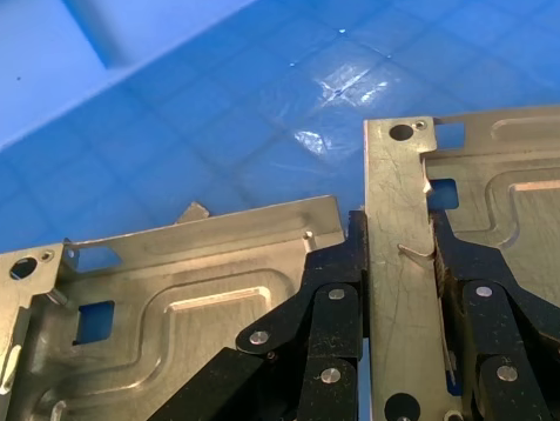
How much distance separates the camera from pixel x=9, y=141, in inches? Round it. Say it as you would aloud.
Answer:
Thirteen inches.
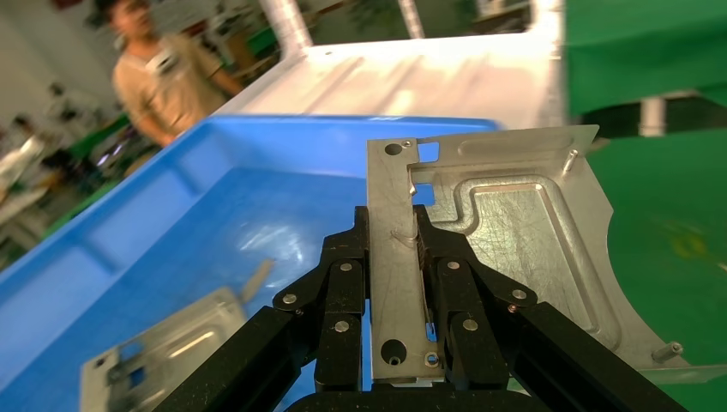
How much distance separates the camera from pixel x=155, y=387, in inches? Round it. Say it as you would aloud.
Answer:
Twelve inches.
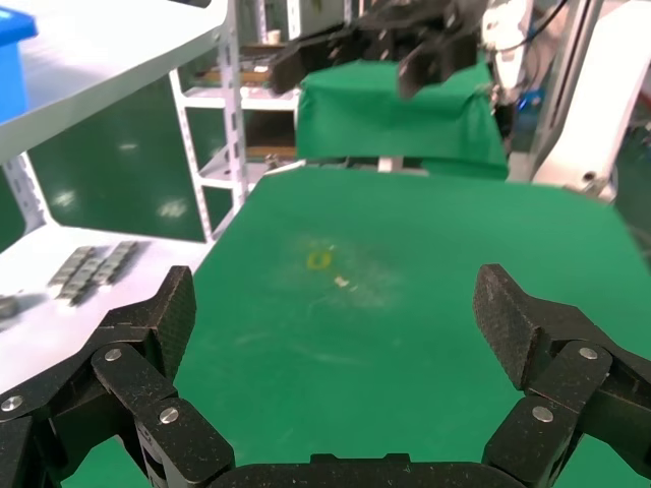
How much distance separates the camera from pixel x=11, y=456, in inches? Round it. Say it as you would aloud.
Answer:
Three inches.
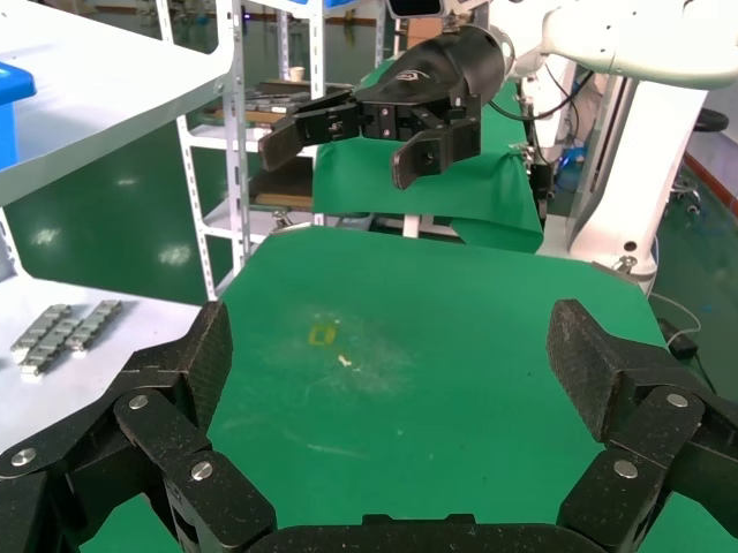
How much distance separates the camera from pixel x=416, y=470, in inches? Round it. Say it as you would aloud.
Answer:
Nineteen inches.
